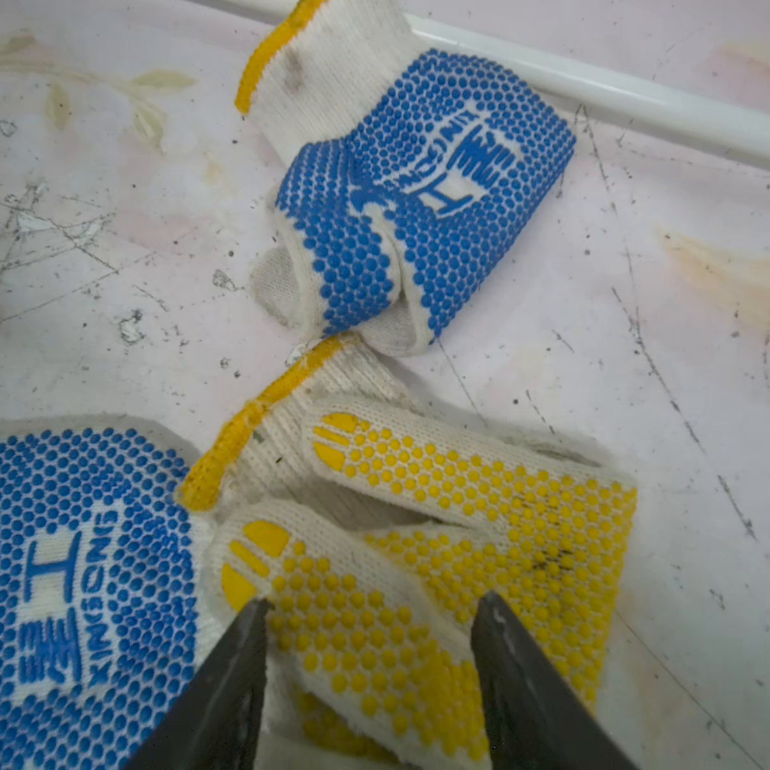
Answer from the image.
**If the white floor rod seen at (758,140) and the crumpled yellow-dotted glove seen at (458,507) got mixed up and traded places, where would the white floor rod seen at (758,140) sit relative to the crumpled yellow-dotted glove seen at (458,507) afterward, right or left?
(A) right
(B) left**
B

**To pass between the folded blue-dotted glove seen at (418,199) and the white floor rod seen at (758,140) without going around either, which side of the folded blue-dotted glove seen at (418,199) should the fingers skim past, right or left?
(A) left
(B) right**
B

